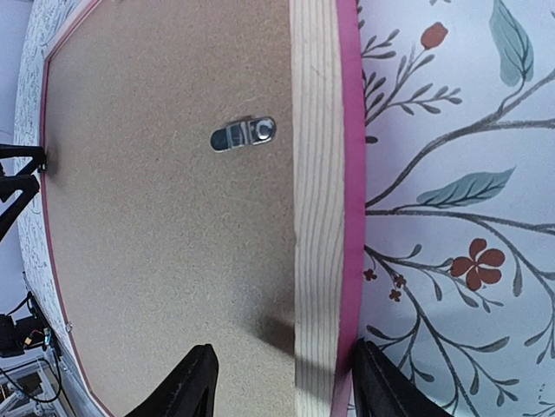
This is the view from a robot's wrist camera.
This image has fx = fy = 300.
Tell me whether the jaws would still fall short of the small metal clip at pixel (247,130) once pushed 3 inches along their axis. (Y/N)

N

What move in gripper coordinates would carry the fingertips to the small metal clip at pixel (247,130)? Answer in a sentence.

Move the gripper 0.5 inches to the left, 2.7 inches up and 1.5 inches forward.

